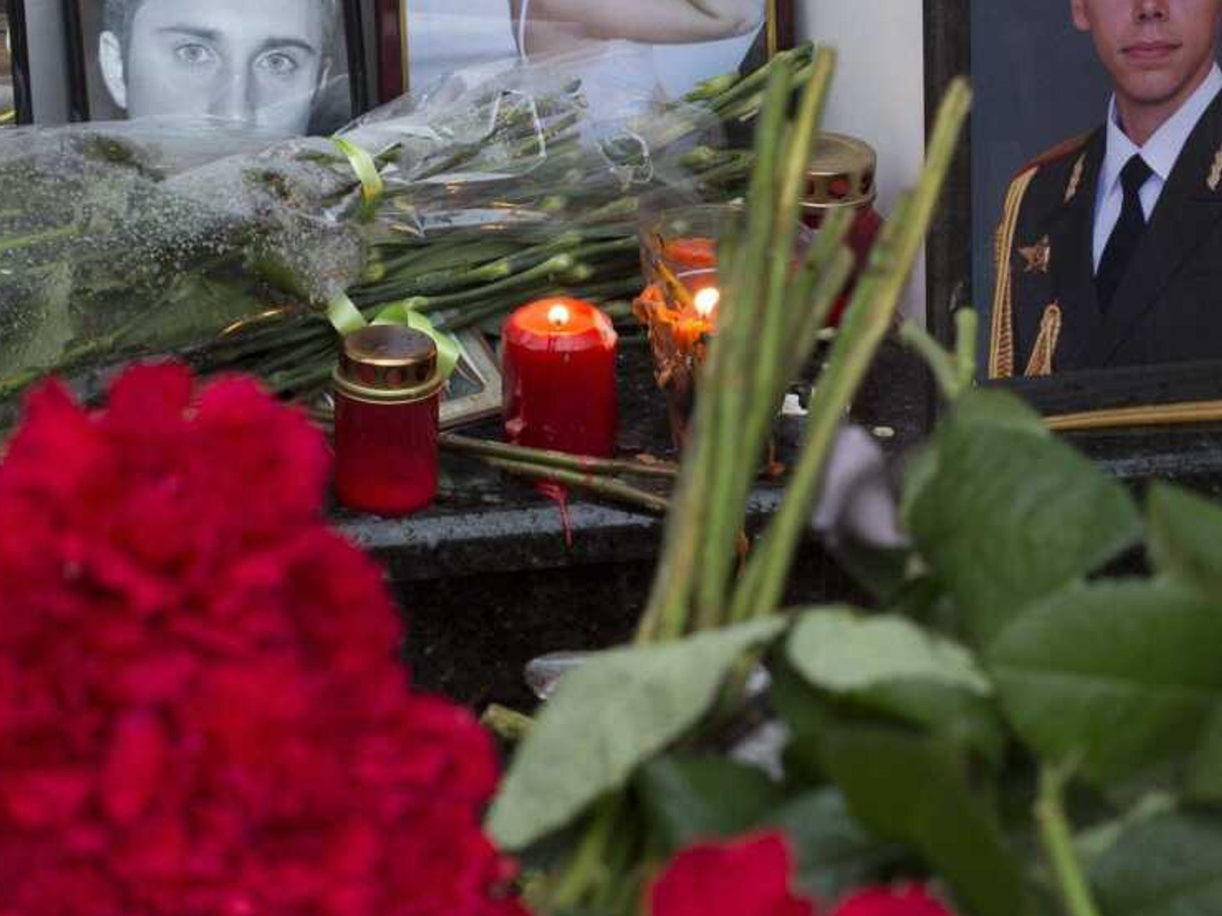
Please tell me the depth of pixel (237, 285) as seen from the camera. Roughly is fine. 1.9 meters.
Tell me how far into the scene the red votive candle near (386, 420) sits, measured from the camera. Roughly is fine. 1.8 meters.
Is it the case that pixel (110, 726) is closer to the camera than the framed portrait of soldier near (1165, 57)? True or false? True.
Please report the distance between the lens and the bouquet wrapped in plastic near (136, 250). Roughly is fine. 1.8 meters.
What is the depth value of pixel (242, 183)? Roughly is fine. 1.9 meters.
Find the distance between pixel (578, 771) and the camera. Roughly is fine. 1.1 meters.
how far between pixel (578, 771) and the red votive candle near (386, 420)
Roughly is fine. 0.8 meters.
